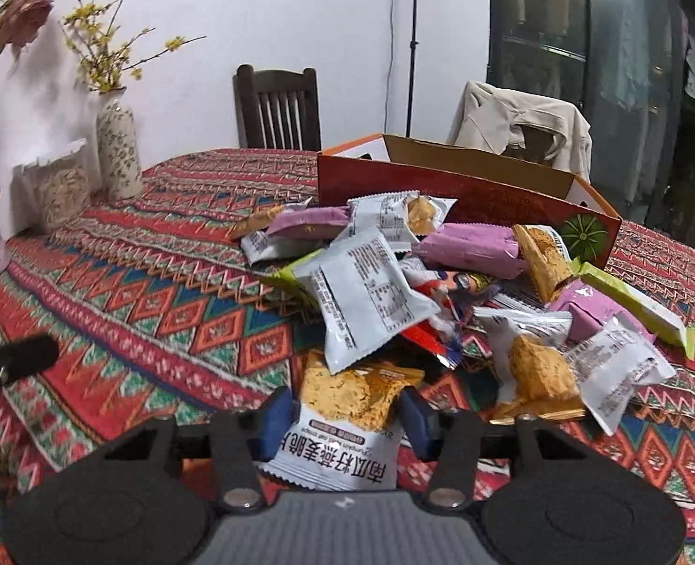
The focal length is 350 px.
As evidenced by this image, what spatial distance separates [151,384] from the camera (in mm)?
173

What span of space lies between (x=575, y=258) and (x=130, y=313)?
39.5cm

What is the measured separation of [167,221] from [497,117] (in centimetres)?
114.7

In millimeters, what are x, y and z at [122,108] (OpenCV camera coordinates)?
(-359, -291, 427)

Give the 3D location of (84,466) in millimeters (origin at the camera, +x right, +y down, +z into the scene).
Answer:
(-56, 37, 50)

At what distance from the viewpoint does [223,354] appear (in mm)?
198

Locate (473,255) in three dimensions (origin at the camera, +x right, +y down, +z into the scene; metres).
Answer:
(0.080, -0.018, 0.214)

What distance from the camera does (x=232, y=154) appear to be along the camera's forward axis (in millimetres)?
735

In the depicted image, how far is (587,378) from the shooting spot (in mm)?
163

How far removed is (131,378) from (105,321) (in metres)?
0.075

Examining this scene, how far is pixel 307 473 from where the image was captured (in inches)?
4.58

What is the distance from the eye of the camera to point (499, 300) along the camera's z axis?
0.821 feet

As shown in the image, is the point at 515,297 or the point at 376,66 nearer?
the point at 515,297

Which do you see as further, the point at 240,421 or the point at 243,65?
the point at 243,65

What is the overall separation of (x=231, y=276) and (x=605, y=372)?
0.917 ft

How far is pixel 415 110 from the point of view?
5.470 ft

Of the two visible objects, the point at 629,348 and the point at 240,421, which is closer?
the point at 240,421

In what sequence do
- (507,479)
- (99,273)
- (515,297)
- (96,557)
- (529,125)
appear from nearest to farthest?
1. (96,557)
2. (507,479)
3. (515,297)
4. (99,273)
5. (529,125)

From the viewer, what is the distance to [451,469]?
0.204 ft

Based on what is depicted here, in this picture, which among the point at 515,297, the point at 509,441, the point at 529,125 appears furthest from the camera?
the point at 529,125

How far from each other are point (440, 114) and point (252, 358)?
6.002 ft

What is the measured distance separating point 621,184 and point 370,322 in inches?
89.18

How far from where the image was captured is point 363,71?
1.410 m
